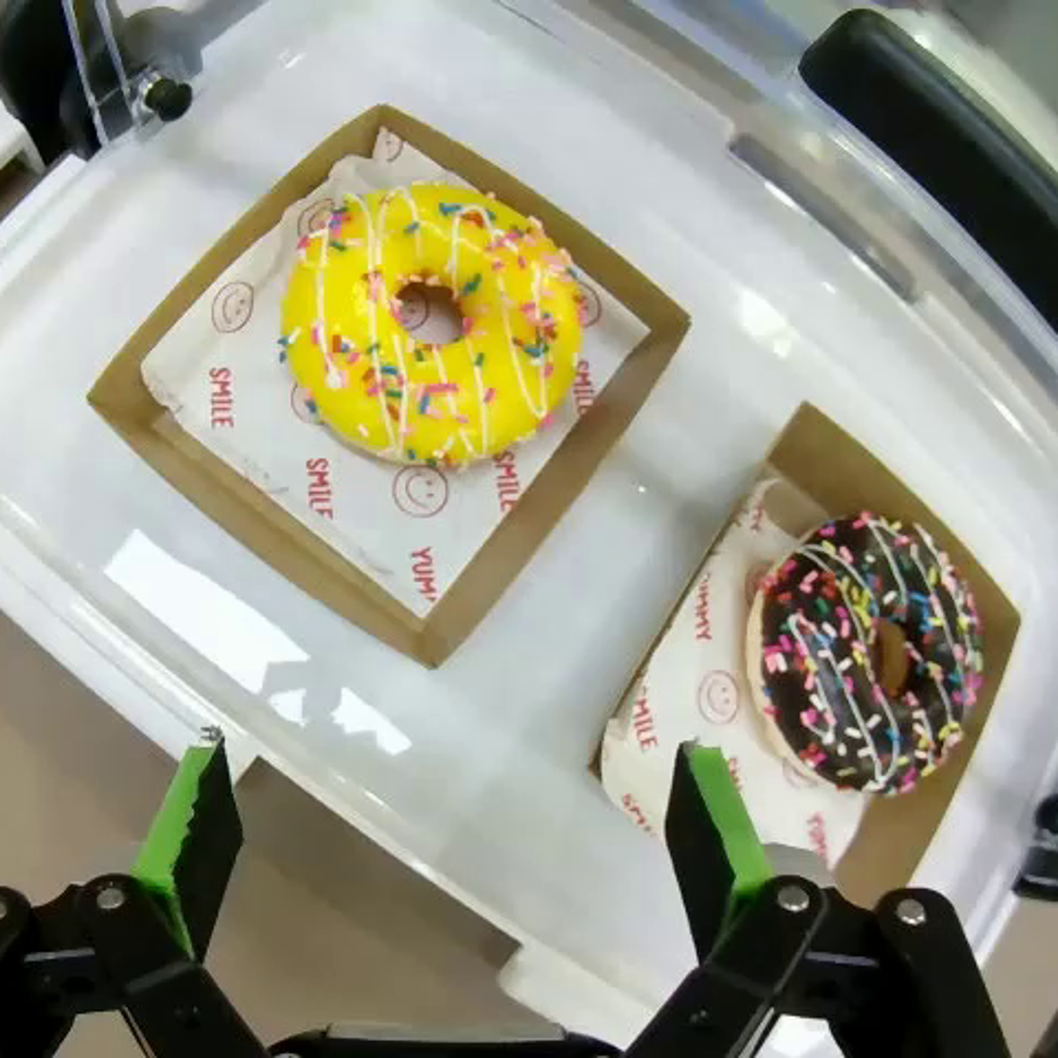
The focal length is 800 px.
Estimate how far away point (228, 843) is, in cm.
13.1
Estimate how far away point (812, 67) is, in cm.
7.6
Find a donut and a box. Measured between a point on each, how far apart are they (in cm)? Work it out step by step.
Donut: pixel (404, 397), depth ~ 22.7 cm
Box: pixel (120, 397), depth ~ 22.8 cm
Difference in the image plane ~ 8.6 cm
Depth difference = 22.8 - 22.7 = 0.1 cm
Total distance = sqrt(difference in the image plane**2 + depth difference**2) = sqrt(8.6**2 + 0.1**2) = 8.6 cm
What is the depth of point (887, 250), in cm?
27.7
